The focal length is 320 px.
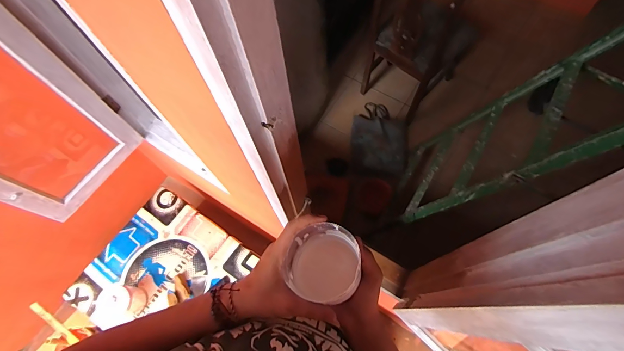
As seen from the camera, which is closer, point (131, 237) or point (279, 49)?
point (279, 49)

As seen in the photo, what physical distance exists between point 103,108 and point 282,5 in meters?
0.723

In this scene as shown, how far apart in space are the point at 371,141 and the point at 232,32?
161.4 centimetres

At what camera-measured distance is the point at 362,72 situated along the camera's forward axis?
2.075 m

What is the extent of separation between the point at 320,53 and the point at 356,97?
526mm

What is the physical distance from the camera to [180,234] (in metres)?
1.472

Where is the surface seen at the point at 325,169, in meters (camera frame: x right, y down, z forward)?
(0.088, -0.037, 2.008)

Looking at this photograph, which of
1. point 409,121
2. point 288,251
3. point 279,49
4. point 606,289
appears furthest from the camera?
point 409,121

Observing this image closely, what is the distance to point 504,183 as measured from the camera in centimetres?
82.3

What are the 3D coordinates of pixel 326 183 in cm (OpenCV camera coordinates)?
(9.0, 5.1, 199.2)

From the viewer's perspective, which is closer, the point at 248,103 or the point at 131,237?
the point at 248,103

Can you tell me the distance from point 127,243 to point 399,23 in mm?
1663

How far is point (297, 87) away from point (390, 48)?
0.545 meters

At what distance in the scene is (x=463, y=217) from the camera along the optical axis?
1.401 m

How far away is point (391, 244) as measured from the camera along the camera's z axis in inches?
65.69

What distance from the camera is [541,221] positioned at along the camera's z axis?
373 millimetres

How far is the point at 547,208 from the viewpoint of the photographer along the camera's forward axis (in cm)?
37.5

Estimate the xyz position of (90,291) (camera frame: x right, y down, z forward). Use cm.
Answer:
(-97.0, 50.8, 143.0)

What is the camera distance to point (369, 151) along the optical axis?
74.21 inches

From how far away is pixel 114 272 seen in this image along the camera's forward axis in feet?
4.692

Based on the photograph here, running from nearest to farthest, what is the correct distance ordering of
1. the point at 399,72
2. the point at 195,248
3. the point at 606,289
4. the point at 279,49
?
the point at 606,289 < the point at 279,49 < the point at 195,248 < the point at 399,72

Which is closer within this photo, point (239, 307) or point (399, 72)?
point (239, 307)

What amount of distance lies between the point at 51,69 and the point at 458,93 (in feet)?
7.322
